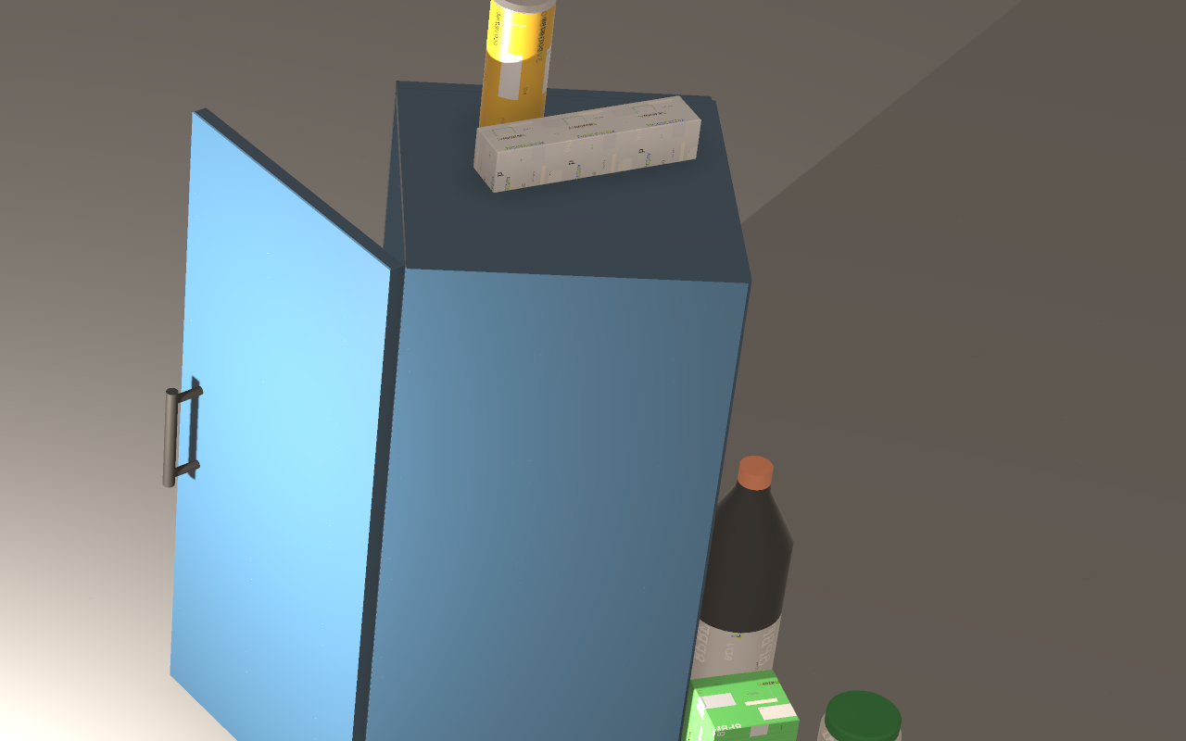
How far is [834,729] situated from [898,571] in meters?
0.395

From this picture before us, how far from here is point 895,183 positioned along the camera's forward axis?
13.303 feet

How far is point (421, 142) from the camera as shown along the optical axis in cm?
284.4

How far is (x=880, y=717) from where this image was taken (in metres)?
3.094

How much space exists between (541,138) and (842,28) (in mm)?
1619

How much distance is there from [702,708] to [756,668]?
0.617 ft

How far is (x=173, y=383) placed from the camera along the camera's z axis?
3581mm

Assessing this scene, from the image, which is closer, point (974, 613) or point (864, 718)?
point (864, 718)

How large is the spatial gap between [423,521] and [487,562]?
70mm

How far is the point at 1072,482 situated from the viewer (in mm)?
3600

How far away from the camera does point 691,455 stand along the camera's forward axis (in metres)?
2.814

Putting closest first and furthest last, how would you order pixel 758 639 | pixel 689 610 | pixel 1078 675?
pixel 689 610
pixel 758 639
pixel 1078 675

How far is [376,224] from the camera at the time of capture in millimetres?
3868

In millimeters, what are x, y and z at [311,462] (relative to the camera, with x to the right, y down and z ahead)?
(-236, 77, 2872)

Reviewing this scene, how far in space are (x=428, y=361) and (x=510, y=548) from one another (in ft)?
0.672

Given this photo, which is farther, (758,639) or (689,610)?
(758,639)

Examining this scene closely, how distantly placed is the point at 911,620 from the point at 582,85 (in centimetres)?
103.7

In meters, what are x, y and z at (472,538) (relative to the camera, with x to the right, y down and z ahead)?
(-0.101, 0.140, 2.848)

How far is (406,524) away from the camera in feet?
9.298

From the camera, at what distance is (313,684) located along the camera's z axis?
2.988 meters

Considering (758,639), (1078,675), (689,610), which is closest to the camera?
(689,610)

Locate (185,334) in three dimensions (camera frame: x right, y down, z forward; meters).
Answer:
(-0.353, -0.031, 2.974)
